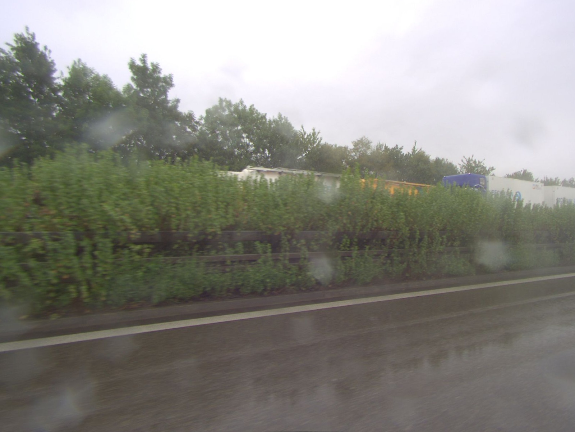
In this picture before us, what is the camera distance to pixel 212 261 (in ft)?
20.7

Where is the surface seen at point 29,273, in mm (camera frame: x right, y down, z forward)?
(-3479, 745, 4995)

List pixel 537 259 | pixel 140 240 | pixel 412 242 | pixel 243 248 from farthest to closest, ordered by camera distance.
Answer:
pixel 537 259 > pixel 412 242 > pixel 243 248 > pixel 140 240

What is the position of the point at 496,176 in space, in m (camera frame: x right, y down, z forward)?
(15.13, -2.75, 24.78)

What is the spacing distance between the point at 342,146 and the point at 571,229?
2678 centimetres

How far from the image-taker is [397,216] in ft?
26.4

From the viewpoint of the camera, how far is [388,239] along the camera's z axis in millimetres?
8196

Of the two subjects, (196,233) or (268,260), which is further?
(268,260)

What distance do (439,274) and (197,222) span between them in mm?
6169

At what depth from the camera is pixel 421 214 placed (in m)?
8.90

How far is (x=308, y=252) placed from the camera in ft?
24.2

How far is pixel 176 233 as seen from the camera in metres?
6.16

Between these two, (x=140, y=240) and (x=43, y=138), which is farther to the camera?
(x=43, y=138)

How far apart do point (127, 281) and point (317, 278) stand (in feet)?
11.6

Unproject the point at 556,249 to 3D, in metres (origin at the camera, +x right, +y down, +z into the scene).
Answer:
(9.52, 1.13, 11.98)

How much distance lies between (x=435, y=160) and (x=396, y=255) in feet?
128

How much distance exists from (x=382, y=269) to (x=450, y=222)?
8.43 ft

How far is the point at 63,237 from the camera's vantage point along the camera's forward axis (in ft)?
16.9

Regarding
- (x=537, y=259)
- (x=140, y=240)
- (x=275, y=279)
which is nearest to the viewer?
(x=140, y=240)

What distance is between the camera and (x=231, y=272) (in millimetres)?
6411

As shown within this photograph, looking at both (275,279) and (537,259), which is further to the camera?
(537,259)

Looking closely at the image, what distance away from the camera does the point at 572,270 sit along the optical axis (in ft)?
33.6

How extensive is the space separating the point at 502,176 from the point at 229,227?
82.0ft
